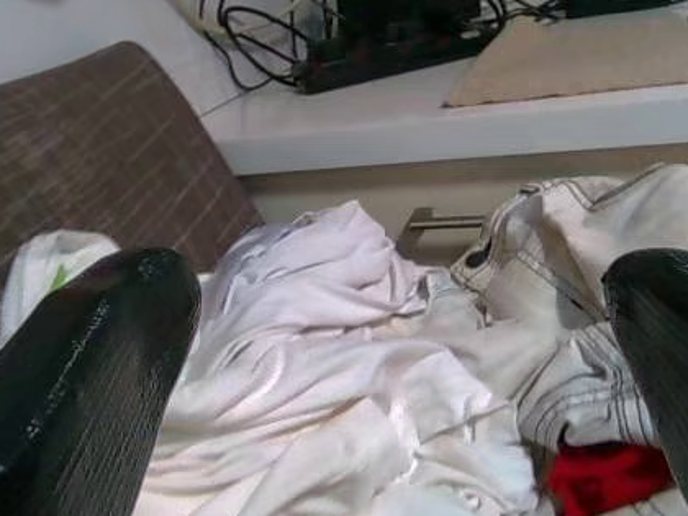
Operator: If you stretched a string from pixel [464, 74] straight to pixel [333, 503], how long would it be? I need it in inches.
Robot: 17.7 inches
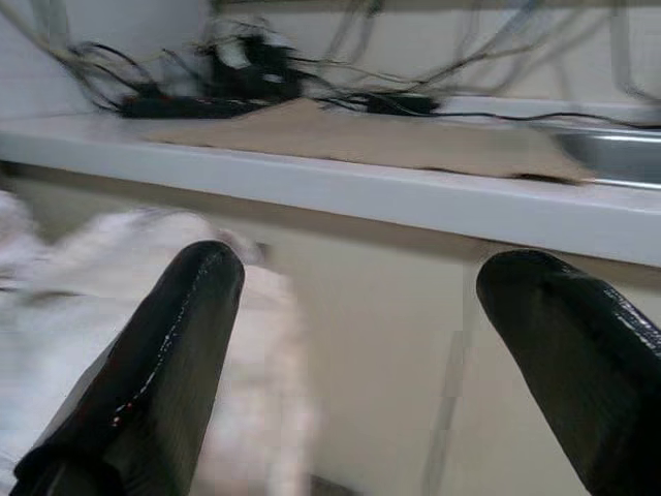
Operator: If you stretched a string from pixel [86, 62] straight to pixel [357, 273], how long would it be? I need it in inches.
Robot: 23.1 inches
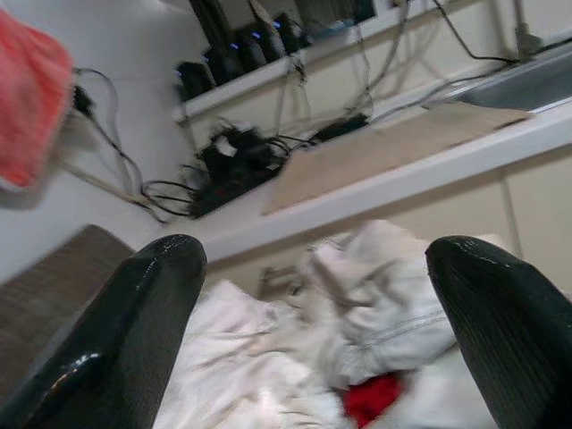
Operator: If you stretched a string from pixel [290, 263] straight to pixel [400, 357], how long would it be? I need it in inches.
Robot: 11.5 inches
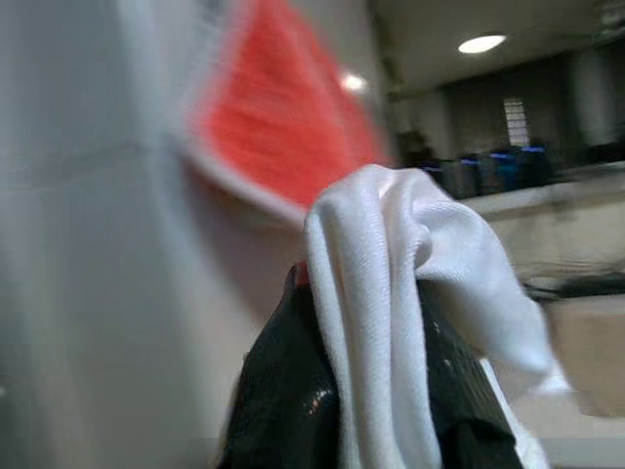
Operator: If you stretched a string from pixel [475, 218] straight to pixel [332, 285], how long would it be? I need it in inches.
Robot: 1.8 inches
